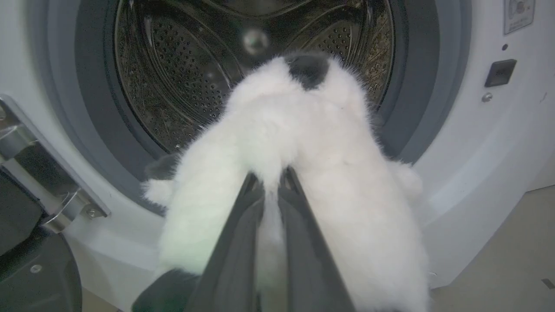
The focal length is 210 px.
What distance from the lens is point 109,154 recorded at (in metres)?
0.20

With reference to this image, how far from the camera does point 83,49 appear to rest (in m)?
0.16

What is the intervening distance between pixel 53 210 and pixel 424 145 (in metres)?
0.37

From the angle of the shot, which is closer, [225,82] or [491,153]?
[491,153]

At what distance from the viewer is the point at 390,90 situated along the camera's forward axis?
0.23 meters

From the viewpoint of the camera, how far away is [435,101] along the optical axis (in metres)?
0.18

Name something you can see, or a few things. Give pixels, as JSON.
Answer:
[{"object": "plush toy", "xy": [303, 143]}, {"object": "steel drum", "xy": [173, 78]}]

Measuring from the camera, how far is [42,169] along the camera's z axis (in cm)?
19.1

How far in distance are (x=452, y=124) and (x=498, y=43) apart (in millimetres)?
74

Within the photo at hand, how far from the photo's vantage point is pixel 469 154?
22.1cm

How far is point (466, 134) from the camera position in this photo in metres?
0.21

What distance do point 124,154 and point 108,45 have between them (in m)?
0.11

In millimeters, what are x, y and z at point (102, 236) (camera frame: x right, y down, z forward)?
(-203, 102, 247)

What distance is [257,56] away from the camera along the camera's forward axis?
1.712ft

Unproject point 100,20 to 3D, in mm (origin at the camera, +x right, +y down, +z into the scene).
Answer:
(-147, -112, 174)

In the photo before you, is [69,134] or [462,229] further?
[462,229]

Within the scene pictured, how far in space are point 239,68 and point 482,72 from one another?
1.537 feet

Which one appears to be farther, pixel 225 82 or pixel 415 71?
pixel 225 82
